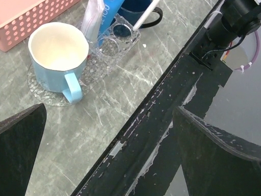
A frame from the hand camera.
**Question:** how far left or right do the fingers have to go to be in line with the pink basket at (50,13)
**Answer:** left 13.1 cm

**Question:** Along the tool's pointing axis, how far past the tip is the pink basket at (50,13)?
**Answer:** approx. 30.0 cm

